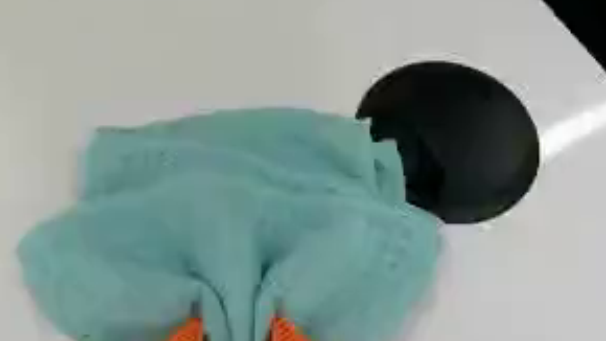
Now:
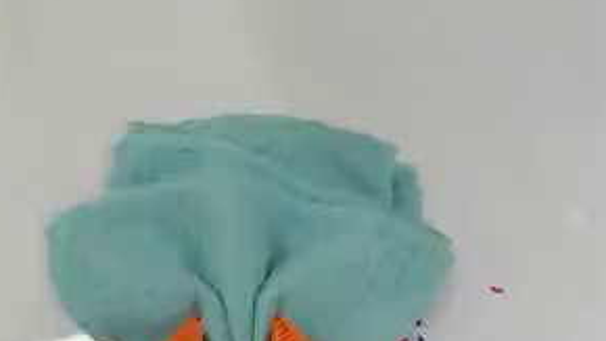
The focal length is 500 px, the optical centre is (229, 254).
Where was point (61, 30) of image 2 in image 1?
out of view
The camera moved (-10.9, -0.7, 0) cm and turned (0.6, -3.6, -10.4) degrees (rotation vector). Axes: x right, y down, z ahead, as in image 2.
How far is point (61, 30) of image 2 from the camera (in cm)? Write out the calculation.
Same point in image 1: out of view, so can't triangulate
Depth ≈ 27.8 cm
